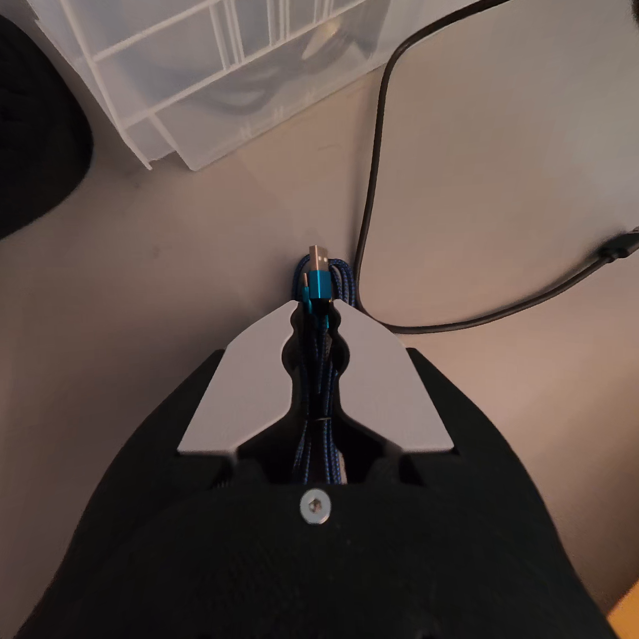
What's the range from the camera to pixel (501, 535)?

Somewhere near 49 millimeters.

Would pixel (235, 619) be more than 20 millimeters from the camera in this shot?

Yes.

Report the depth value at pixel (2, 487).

Its depth is about 142 millimeters.

